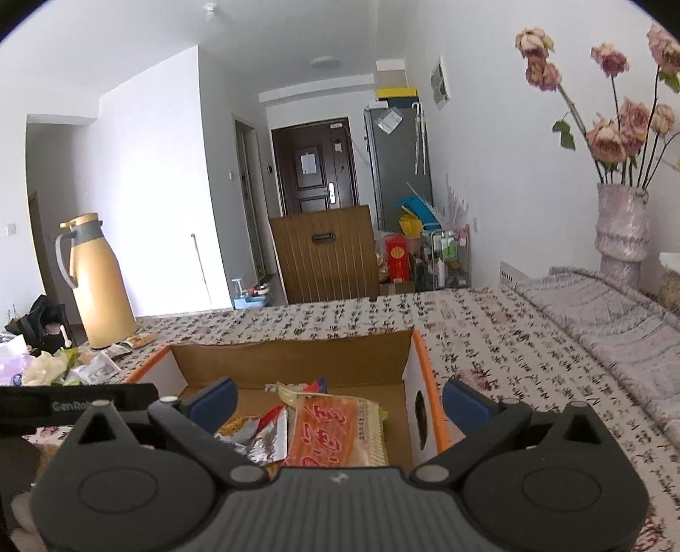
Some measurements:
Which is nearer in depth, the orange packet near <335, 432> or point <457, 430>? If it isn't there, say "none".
The orange packet near <335, 432> sits closer.
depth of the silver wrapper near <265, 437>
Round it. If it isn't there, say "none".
26 centimeters from the camera.
